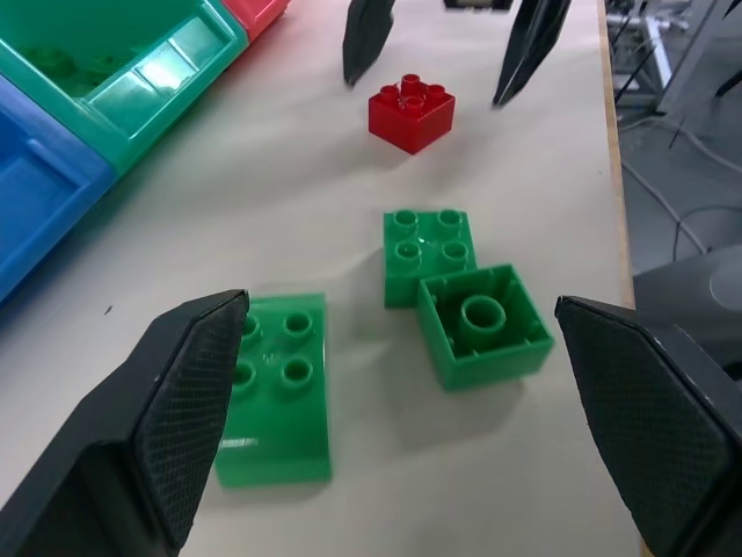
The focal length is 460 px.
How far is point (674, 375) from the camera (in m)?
0.067
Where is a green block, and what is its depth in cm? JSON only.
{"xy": [274, 440], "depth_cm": 11.6}
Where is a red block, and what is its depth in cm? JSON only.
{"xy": [410, 115], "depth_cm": 21.2}
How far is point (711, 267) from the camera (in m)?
0.406
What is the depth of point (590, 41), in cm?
28.4
